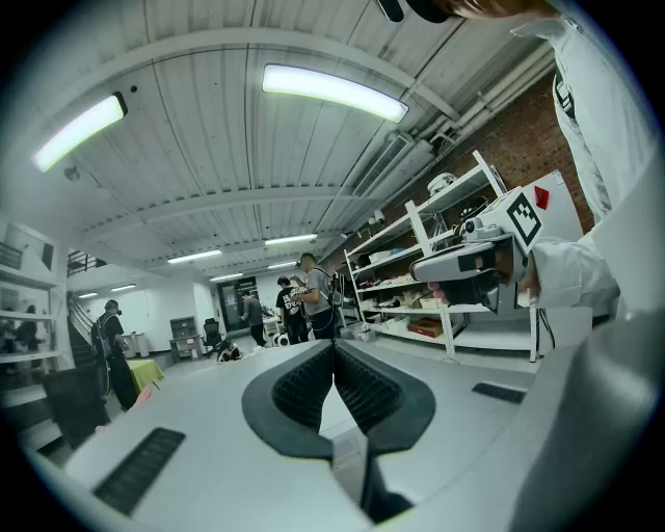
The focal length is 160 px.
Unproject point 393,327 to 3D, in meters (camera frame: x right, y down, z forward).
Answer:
(1.162, 1.228, 2.727)

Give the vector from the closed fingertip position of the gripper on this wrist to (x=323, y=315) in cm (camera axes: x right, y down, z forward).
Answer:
(-10.8, 65.0, 192.2)

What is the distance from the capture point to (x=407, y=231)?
289.5 cm

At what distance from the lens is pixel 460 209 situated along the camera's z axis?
1.905 m

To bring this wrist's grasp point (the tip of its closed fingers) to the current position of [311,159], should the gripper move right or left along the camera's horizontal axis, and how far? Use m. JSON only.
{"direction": "left", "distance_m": 0.302}

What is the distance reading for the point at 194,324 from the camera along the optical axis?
13.357 ft

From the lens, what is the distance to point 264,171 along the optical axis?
2041mm

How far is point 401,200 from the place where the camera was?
2.930m

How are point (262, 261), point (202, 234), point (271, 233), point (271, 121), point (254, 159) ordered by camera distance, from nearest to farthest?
point (271, 121) → point (254, 159) → point (202, 234) → point (271, 233) → point (262, 261)

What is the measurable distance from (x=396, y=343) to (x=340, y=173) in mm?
3265

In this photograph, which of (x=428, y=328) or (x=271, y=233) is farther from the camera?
(x=271, y=233)

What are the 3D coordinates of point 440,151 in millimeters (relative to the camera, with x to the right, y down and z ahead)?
(1685, -1728, 1860)

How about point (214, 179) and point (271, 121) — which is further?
point (214, 179)

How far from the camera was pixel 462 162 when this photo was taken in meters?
1.692

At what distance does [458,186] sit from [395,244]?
6.346 ft

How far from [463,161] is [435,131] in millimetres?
607

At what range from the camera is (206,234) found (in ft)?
10.037

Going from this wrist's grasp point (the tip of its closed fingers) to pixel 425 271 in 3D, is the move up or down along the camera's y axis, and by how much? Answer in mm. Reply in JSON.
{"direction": "up", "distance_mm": 42}

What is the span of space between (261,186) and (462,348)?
388.5cm

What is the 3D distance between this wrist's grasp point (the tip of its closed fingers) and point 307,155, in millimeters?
2464

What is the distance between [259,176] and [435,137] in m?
2.580

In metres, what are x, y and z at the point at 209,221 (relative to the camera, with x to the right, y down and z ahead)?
(-2.448, -0.818, 2.669)

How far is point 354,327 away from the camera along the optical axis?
11.815ft

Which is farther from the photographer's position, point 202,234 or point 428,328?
point 202,234

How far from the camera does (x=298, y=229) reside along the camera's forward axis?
4376mm

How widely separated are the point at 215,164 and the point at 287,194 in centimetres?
118.3

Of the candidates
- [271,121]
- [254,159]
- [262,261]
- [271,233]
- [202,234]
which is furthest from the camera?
[262,261]
